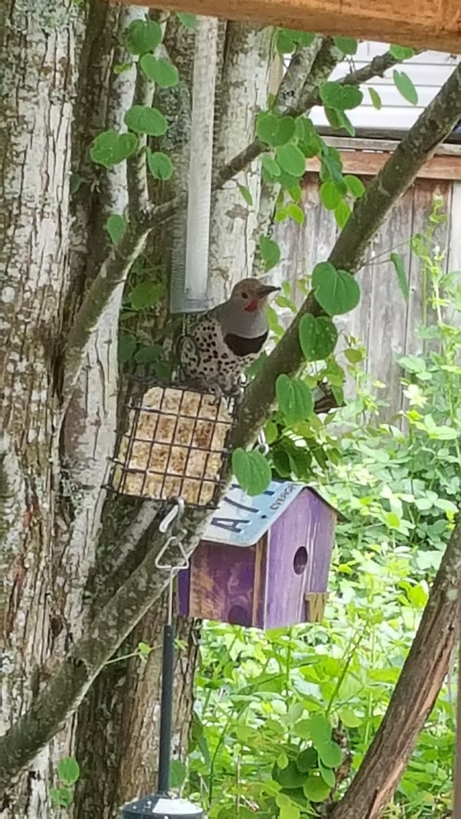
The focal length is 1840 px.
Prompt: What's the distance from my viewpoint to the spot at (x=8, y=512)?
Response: Around 218 cm

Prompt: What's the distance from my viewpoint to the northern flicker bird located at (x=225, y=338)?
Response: Around 218 cm

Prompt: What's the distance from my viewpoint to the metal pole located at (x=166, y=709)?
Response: Around 197 cm

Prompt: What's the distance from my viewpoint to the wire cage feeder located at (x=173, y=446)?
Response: Around 216 cm

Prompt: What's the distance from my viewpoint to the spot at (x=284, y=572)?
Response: Around 237 cm

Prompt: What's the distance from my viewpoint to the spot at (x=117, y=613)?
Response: Around 207 cm

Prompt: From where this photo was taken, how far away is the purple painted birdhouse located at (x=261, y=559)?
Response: Around 231 cm

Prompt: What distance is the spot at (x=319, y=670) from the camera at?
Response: Around 306 cm

